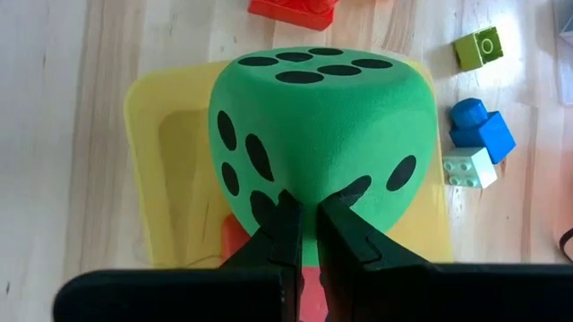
What's the depth of the spot at pixel (x=103, y=300) in this frame?
~3.6 centimeters

What's the depth of the spot at pixel (x=446, y=53) in this frame?
~25.0 centimeters

Tell me the distance between the camera and the spot at pixel (x=423, y=275).
~3.9 centimeters

Less than 30 centimeters from the camera: is that where the spot at pixel (x=29, y=63) is? Answer yes or no.
yes

How far into the scene is the spot at pixel (x=60, y=210), counting from the camera?
~17.0 centimeters

What distance separates the spot at pixel (x=236, y=52) from the camera?
~19.7 centimeters

How far back from the lens is the spot at pixel (x=216, y=283)?
~3.5 centimeters

Distance from the spot at pixel (x=60, y=210) to the spot at pixel (x=423, y=275)?
~20.0 centimeters

